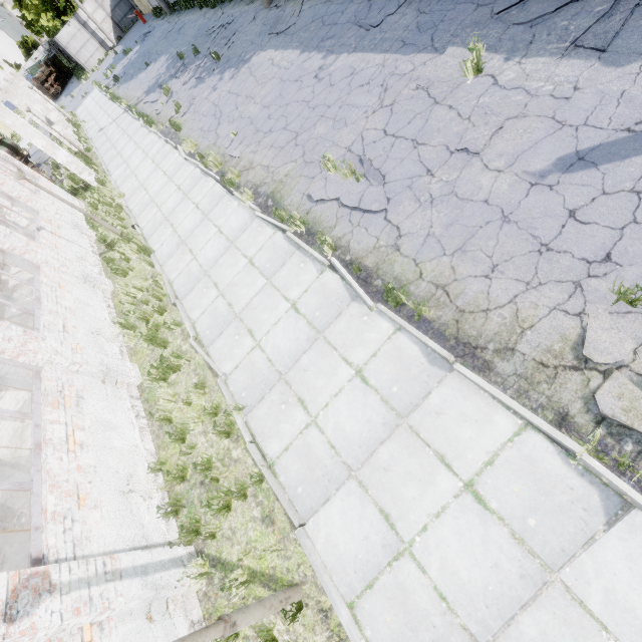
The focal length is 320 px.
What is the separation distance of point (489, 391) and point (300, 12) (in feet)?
50.6

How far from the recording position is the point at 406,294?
4973 mm

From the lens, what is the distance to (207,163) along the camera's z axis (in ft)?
34.7

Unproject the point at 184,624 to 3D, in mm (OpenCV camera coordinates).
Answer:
(-1838, 4073, 4309)

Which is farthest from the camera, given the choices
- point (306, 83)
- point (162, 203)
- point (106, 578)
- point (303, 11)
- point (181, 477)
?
point (303, 11)

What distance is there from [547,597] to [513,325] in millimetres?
2788

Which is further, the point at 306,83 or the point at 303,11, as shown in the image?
the point at 303,11

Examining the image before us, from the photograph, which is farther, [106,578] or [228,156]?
[228,156]

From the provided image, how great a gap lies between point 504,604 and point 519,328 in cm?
292

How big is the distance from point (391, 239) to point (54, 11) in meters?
50.8

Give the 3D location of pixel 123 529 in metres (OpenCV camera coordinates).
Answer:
(-2.90, 3.07, 4.73)

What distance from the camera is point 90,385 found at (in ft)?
21.5

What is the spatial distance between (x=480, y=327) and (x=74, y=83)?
5826cm

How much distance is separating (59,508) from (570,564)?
6014 millimetres

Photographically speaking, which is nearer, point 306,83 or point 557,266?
point 557,266

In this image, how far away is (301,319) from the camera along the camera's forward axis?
5.93 meters

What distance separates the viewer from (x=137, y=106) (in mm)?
19016

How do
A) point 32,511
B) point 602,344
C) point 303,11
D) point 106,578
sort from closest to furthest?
1. point 602,344
2. point 106,578
3. point 32,511
4. point 303,11

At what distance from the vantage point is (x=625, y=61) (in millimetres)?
4832

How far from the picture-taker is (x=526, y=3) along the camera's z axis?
21.0ft

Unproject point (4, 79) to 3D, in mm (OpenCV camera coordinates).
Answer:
(-20920, -15947, 21219)

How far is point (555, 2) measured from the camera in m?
5.93

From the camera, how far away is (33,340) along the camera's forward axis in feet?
20.0
